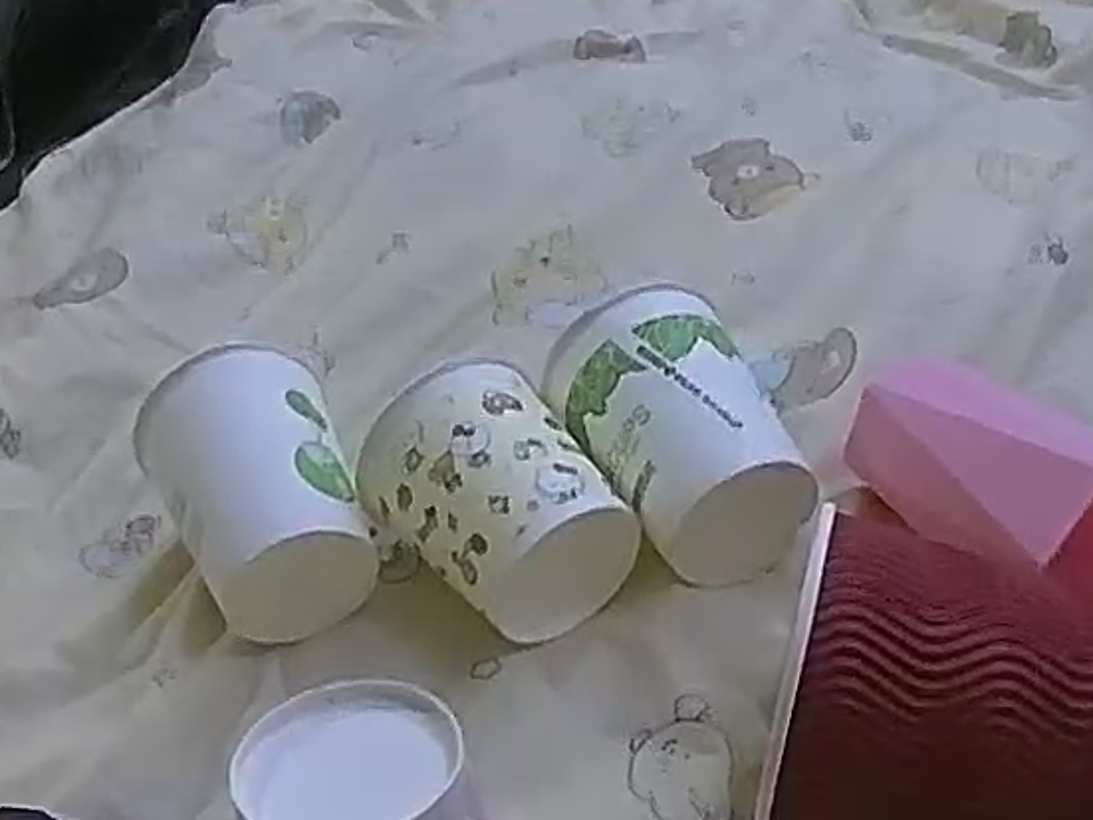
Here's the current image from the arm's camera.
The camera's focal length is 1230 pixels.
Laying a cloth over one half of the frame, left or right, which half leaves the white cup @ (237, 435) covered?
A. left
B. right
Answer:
A
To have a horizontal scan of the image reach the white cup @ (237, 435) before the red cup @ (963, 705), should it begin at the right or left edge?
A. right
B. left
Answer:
B
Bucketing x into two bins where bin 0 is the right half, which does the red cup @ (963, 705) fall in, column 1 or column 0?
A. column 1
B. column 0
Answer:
B
